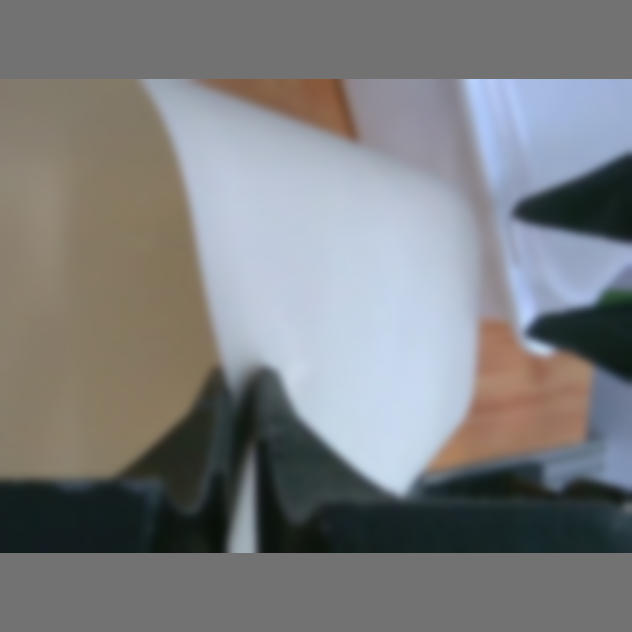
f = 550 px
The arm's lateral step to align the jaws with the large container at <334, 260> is 2.9 cm right.
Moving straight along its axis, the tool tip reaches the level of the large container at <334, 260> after 4.4 cm.
